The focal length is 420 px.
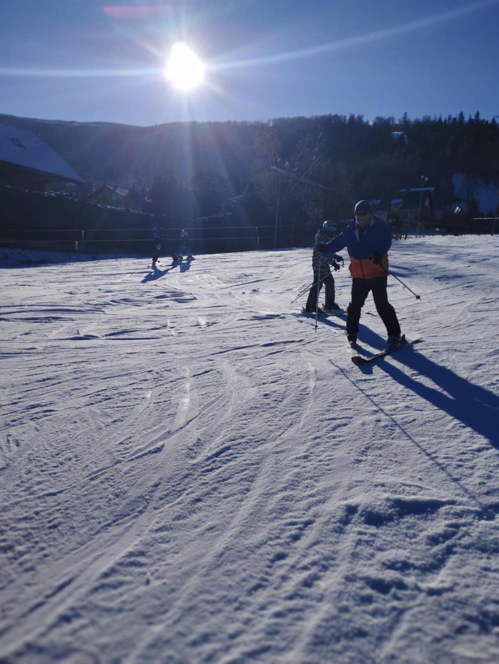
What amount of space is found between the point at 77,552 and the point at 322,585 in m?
1.13

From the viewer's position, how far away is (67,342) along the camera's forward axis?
5.83 meters

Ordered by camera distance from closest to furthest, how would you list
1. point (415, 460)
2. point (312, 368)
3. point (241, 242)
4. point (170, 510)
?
point (170, 510)
point (415, 460)
point (312, 368)
point (241, 242)

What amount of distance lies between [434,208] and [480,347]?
6700 cm

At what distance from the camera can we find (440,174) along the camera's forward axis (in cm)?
7731

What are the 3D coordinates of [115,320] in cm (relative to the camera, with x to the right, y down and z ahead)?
(-230, -20, 724)

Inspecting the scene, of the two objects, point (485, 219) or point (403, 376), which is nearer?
point (403, 376)

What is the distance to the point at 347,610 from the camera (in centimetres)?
166

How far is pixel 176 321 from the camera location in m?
7.10

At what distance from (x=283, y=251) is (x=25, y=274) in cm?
1235

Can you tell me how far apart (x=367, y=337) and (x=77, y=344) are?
3939 millimetres

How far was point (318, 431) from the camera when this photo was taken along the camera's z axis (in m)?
3.10

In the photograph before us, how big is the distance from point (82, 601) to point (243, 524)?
0.79 meters

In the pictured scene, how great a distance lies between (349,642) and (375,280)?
3.89 meters

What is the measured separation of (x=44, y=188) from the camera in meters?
31.5

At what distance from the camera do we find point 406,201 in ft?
186

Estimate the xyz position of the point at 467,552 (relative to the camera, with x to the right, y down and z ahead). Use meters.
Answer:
(1.00, 1.01, 1.93)

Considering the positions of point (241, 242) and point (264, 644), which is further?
point (241, 242)

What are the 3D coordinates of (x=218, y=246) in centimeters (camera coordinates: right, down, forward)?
(-190, -533, 2631)

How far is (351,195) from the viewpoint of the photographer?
4322 centimetres

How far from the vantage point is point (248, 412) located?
3465mm

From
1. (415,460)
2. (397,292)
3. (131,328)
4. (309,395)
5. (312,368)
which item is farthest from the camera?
(397,292)

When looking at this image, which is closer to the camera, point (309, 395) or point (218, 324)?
point (309, 395)
